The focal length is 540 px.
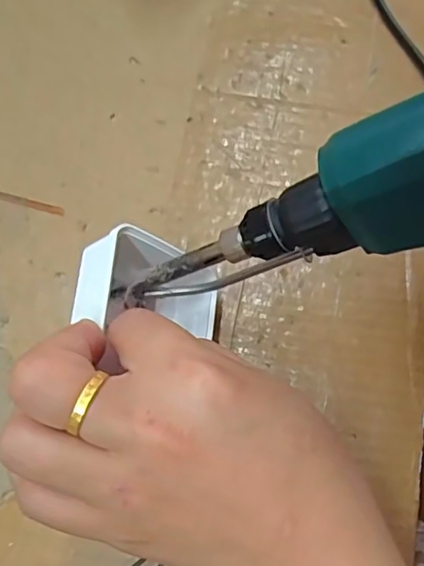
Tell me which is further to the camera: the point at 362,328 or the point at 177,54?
the point at 177,54

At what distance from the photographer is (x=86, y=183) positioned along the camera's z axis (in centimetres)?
29.0

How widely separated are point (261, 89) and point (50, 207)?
12.3cm

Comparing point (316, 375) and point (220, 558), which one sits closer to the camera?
point (220, 558)

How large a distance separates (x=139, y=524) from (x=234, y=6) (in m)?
0.280

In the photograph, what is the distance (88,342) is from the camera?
0.178m

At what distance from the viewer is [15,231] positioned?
286 millimetres

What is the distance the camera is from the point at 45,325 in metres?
0.263

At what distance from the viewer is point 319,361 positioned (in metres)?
0.237

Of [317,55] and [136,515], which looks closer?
[136,515]

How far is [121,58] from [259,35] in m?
0.075

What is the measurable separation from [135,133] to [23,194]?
6.3 centimetres

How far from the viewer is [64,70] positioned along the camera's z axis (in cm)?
32.2

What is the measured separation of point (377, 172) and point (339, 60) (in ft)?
0.552

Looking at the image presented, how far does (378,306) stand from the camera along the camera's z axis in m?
0.246

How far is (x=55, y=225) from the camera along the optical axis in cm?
28.4

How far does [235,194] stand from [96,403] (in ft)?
0.501

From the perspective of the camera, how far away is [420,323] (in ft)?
0.784

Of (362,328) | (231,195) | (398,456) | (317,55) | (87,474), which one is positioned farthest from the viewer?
(317,55)

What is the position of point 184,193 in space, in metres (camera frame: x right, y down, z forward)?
(-0.012, -0.042, 0.281)

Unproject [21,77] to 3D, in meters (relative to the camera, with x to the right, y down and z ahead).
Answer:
(-0.097, -0.104, 0.323)

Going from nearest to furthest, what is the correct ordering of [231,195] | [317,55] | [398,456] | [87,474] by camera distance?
[87,474] → [398,456] → [231,195] → [317,55]

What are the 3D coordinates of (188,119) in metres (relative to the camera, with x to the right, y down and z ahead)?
(-0.010, -0.081, 0.299)
